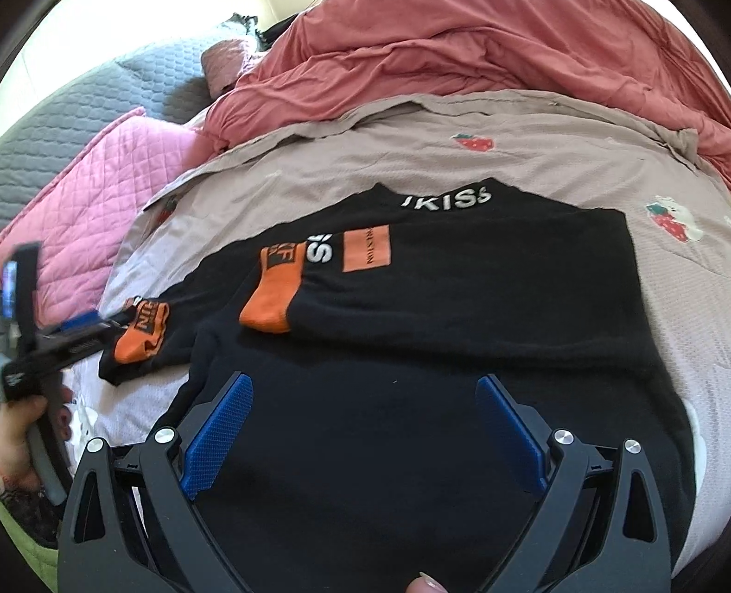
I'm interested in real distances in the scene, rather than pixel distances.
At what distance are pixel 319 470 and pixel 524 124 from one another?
0.499m

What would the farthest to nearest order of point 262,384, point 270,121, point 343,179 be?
point 270,121 > point 343,179 > point 262,384

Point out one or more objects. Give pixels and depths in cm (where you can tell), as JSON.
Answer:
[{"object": "grey quilted cover", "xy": [69, 109]}, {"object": "heaped red duvet", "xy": [460, 49]}, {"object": "quilted pink pillow", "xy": [93, 197]}, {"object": "black sweater", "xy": [460, 318], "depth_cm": 18.8}, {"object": "beige sheet", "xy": [529, 127], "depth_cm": 32.9}]

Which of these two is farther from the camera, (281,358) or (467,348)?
(281,358)

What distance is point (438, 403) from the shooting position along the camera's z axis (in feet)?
0.517

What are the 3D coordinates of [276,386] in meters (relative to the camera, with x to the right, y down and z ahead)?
(-0.062, 0.063, 0.186)

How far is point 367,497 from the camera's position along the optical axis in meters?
0.125

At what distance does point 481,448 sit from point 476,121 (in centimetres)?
45.4

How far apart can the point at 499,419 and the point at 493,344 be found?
0.296ft

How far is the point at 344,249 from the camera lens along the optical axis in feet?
0.834

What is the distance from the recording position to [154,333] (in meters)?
0.257

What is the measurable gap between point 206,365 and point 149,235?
42.5 centimetres

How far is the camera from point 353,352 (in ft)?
0.634

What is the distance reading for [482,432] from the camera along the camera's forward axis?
139 mm

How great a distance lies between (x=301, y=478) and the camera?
0.137 m

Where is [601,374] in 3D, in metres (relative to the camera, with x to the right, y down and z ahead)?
(0.157, 0.051, 0.135)

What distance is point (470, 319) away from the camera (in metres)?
0.186

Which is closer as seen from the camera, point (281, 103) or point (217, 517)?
point (217, 517)
